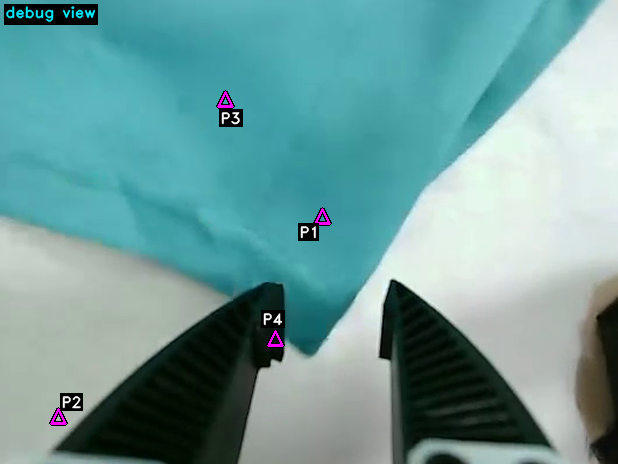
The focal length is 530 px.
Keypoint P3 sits 15 cm from the camera.
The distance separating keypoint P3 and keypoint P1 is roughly 4 cm.
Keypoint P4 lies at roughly 13 cm from the camera.
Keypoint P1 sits 16 cm from the camera.
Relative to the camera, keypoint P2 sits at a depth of 19 cm.
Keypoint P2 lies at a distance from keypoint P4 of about 11 cm.
